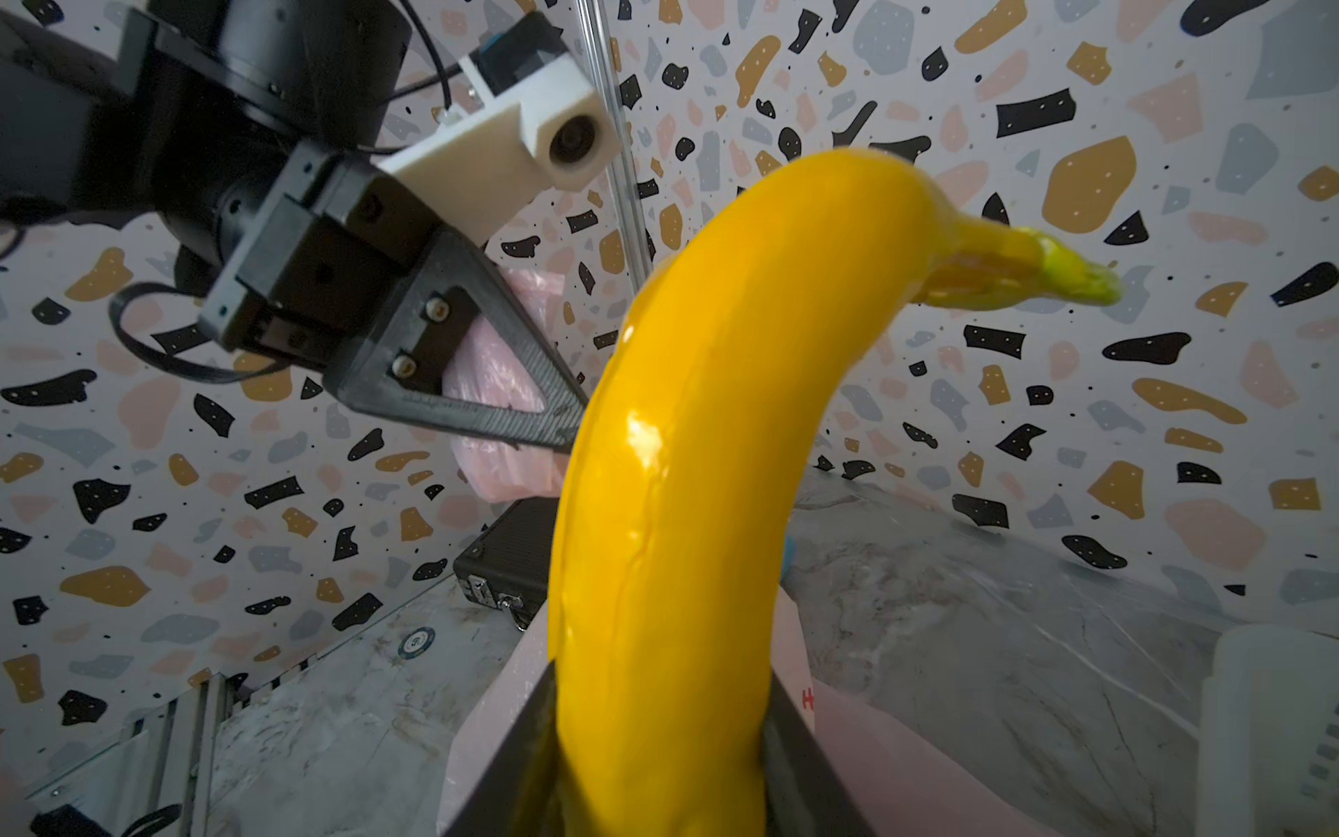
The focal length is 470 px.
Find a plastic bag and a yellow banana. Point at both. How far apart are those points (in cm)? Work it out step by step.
Plastic bag: pixel (485, 376), depth ≈ 16.6 cm
Yellow banana: pixel (844, 239), depth ≈ 6.4 cm
Offset across the image ≈ 8.7 cm
Depth offset = 16.6 - 6.4 = 10.2 cm
Total distance = √(offset across the image² + depth offset²) = √(8.7² + 10.2²) = 13.4 cm
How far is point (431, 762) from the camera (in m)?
0.42
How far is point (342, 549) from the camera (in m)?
0.63
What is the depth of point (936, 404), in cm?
53.5
